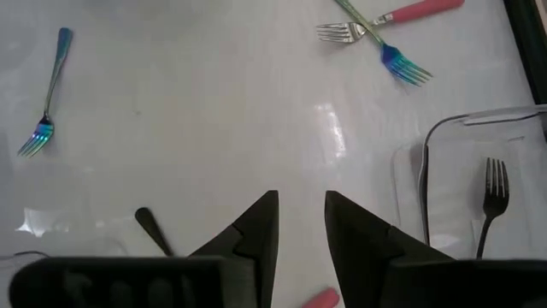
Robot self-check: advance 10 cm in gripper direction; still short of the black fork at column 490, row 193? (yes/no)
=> yes
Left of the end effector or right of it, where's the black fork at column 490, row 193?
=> right
